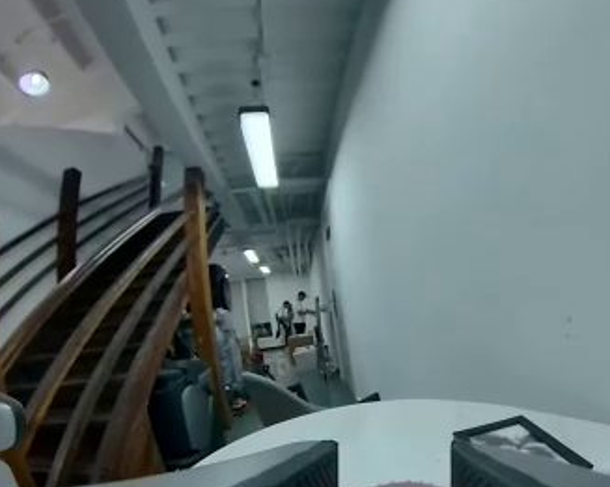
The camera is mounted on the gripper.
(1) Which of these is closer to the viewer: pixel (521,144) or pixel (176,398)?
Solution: Pixel (521,144)
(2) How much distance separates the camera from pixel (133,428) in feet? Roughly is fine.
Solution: Approx. 4 feet
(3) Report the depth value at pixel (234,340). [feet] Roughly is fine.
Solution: Approx. 11 feet
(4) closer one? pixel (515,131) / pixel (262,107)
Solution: Pixel (515,131)
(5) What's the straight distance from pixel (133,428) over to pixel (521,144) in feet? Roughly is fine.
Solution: Approx. 7 feet
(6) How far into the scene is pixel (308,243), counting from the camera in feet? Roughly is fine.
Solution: Approx. 15 feet
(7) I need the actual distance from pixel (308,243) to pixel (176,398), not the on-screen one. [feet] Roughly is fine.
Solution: Approx. 10 feet
